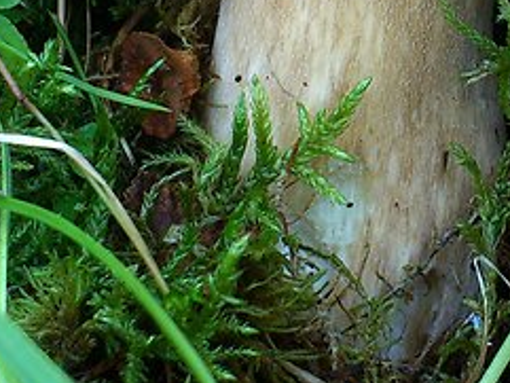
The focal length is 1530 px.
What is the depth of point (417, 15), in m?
0.286
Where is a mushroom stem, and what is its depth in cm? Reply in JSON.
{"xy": [356, 26], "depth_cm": 28.3}
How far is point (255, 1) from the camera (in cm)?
29.3
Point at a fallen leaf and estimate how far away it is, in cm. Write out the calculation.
Position in the image: (159, 83)
Edges: (138, 34), (176, 130)
Apparent size = √((176 - 138)² + (130 - 34)²) = 103 px
Actual size ≈ 2.0 cm
Distance = focal length · actual size / apparent size = 1530 · 2.0 / 103 = 29.7 cm
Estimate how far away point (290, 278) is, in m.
0.270
